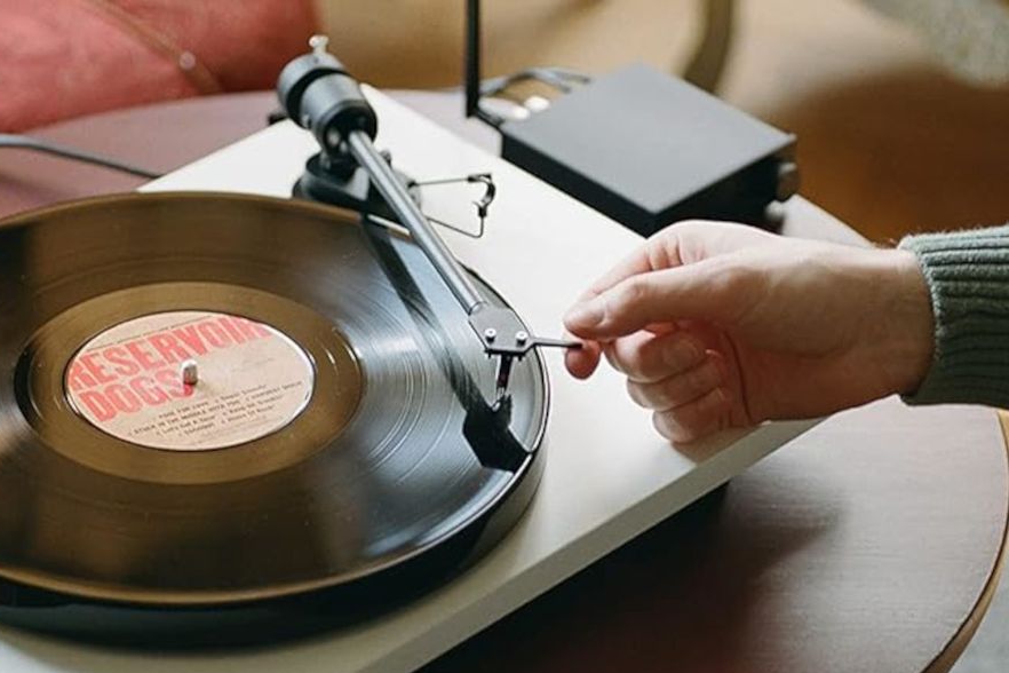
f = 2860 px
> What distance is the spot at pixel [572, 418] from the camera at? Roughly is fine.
In camera coordinates, the spot at pixel [572, 418] has a depth of 47 inches.
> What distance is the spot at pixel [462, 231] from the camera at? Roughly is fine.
In camera coordinates, the spot at pixel [462, 231] has a depth of 52 inches.
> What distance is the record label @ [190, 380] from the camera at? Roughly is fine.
In camera coordinates, the record label @ [190, 380] has a depth of 47 inches.
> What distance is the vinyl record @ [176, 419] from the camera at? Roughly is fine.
In camera coordinates, the vinyl record @ [176, 419] has a depth of 46 inches.
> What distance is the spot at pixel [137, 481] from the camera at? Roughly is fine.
In camera coordinates, the spot at pixel [137, 481] has a depth of 44 inches.
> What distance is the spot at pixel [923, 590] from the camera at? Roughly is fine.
In camera coordinates, the spot at pixel [923, 590] has a depth of 47 inches.
